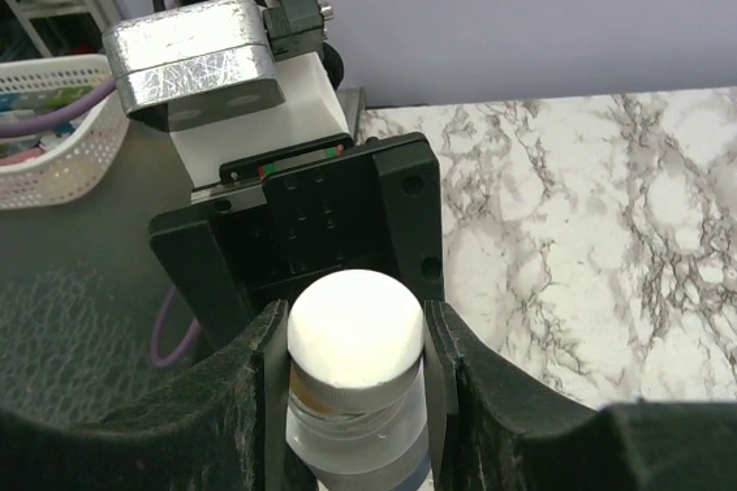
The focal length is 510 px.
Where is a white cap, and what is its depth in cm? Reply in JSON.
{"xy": [357, 323], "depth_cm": 14.1}
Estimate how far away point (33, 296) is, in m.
0.561
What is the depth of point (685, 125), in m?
0.608
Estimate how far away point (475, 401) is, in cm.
7.9
